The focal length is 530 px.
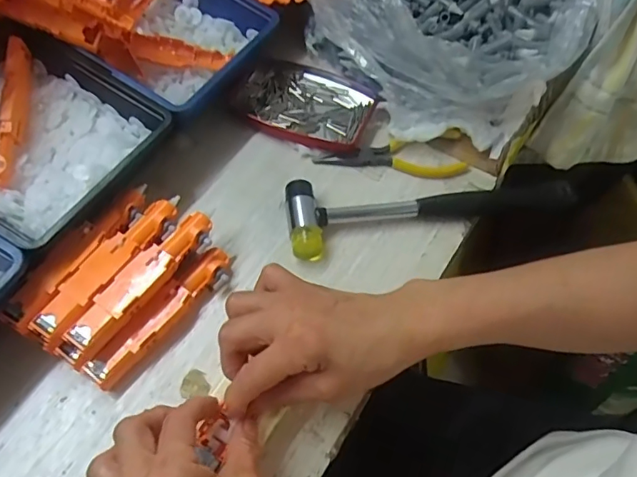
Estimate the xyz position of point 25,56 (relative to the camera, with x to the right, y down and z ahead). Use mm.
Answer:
(-227, -141, 407)

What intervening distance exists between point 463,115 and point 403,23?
0.305 feet

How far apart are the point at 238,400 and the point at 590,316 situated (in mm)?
215

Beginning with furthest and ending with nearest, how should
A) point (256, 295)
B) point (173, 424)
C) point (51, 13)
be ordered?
point (51, 13)
point (256, 295)
point (173, 424)

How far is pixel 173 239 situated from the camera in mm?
366

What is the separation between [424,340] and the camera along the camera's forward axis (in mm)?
293

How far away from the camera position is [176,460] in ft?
0.826

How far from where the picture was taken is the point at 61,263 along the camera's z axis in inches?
13.82

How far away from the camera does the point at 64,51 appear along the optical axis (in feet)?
1.326

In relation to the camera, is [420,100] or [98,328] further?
[420,100]

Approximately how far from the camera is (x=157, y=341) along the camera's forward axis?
353 millimetres

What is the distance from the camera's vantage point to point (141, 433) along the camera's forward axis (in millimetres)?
280

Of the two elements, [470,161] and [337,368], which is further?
[470,161]

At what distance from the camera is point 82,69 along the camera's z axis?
16.03 inches

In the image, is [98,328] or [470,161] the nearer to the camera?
[98,328]

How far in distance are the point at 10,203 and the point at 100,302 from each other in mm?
110

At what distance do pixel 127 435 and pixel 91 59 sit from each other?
0.939 ft

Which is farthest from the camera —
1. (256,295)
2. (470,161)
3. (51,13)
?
(470,161)

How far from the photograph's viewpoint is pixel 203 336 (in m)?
0.370

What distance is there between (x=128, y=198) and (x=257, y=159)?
11.7 cm

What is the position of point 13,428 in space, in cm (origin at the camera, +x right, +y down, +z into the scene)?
(-19.4, 12.1, 33.4)

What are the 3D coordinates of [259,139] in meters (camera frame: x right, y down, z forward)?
(-0.052, -0.087, 0.461)

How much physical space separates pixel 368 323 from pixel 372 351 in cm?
1.6
